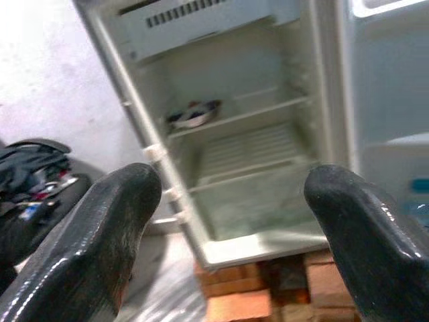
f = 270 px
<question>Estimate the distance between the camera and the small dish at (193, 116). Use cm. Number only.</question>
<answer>73.2</answer>
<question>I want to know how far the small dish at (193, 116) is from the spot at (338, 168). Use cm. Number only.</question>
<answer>66.0</answer>
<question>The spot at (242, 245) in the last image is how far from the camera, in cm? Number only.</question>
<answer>87.4</answer>
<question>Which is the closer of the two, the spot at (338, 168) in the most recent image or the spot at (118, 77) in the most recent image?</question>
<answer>spot at (338, 168) in the most recent image</answer>
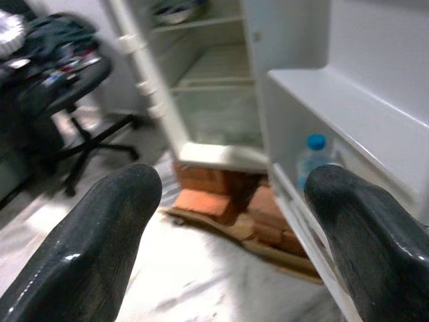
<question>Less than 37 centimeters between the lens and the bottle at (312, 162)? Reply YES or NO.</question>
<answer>NO.</answer>
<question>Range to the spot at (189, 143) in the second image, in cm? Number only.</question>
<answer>99.2</answer>
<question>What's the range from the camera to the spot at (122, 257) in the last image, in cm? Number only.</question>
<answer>7.2</answer>
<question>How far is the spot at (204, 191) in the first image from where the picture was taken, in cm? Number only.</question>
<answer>82.2</answer>
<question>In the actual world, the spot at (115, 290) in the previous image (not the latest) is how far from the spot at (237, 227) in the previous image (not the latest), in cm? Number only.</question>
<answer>84.9</answer>
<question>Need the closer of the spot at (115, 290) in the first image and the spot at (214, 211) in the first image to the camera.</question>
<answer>spot at (115, 290) in the first image</answer>
